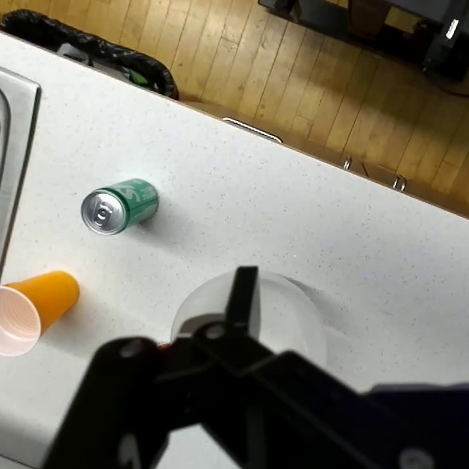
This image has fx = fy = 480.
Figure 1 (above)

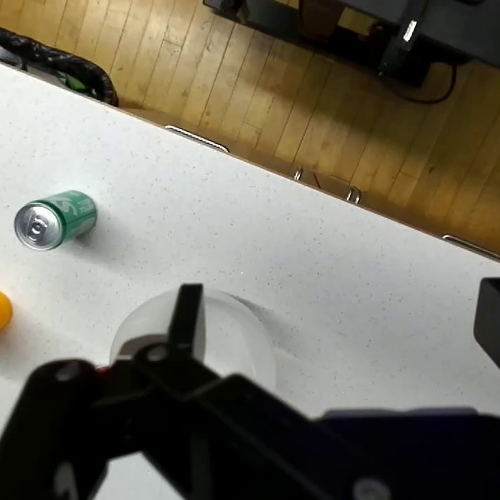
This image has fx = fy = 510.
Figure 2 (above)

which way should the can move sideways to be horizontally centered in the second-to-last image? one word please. Right.
